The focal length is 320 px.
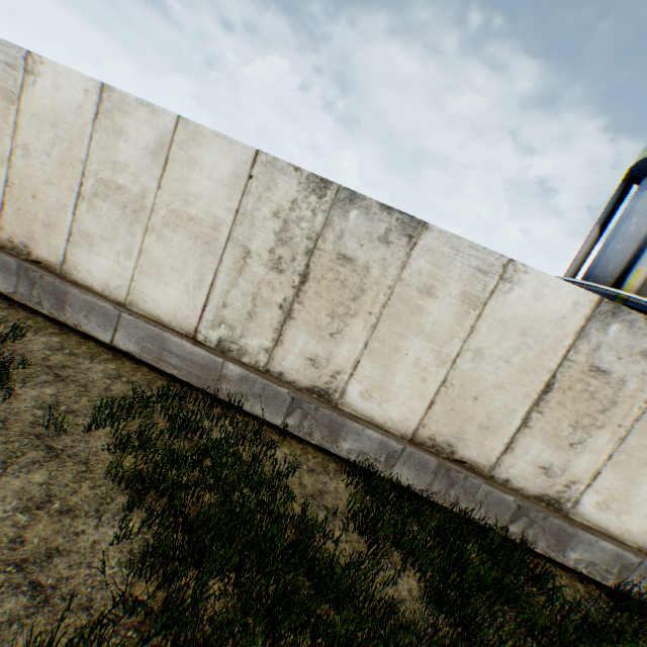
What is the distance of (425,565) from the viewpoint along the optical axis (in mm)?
3771

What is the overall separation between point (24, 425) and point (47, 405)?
1.24 ft

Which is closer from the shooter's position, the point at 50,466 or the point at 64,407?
the point at 50,466

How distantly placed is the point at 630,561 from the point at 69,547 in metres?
7.01

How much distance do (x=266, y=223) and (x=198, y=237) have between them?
105cm

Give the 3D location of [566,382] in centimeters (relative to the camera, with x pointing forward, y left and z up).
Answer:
(439, -330, -80)

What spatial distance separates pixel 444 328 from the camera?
449 cm

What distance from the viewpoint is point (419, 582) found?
3.45 metres

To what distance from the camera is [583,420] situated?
4449 mm

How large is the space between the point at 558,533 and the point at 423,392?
2887 mm

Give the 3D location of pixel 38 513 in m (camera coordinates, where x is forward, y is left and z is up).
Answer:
(2.77, 2.44, -1.62)

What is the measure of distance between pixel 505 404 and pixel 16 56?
860 cm

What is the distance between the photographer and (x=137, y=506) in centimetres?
313

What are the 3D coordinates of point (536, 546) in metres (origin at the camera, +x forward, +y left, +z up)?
(4.84, -3.18, -3.33)

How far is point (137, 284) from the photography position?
504cm

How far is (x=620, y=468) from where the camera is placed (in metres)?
4.50

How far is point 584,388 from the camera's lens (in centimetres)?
437

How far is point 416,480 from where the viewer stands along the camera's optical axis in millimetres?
4926

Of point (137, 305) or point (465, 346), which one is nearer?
point (465, 346)

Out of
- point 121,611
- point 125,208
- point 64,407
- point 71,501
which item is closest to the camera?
point 121,611

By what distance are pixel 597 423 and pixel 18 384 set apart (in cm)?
753

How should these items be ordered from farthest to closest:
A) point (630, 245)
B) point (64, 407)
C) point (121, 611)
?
point (630, 245) > point (64, 407) > point (121, 611)
